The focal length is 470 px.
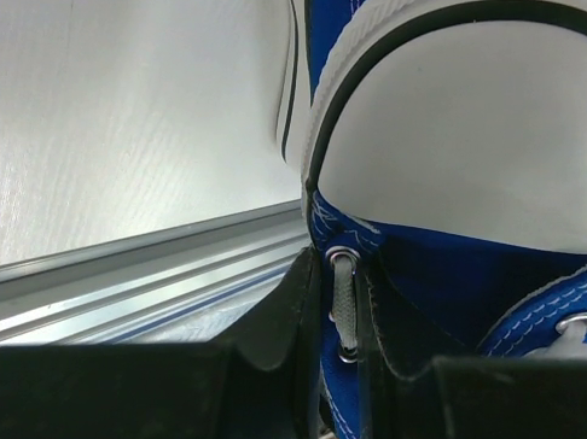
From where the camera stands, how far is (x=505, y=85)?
0.096 meters

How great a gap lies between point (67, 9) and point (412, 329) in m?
0.140

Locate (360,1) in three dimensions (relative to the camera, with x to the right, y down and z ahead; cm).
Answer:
(2.3, -7.5, 15.7)

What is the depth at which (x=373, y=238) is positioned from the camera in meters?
0.121

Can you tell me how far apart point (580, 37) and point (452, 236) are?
0.167ft

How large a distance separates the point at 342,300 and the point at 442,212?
1.42 inches

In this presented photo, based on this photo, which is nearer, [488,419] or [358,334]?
[488,419]

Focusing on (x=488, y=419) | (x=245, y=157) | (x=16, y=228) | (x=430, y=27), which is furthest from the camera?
(x=245, y=157)

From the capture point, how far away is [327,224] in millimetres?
127

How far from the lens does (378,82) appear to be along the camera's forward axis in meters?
0.106

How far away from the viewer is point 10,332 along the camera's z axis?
0.842 feet

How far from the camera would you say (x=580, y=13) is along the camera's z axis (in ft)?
0.281

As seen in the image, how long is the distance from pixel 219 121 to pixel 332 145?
0.131 meters

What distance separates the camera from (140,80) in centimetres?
18.6

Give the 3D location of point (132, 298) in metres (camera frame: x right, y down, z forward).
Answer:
(-0.102, 0.050, 0.313)

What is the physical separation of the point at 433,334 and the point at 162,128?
17.0 centimetres

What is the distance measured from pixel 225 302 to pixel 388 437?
374 mm

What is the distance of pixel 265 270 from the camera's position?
438 millimetres

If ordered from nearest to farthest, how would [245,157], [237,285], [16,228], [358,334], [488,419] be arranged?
[488,419]
[358,334]
[16,228]
[245,157]
[237,285]

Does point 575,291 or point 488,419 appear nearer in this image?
point 488,419

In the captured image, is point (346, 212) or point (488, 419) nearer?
point (488, 419)

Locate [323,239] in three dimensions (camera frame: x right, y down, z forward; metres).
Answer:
(0.008, 0.005, 0.130)

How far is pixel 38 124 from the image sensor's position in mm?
173
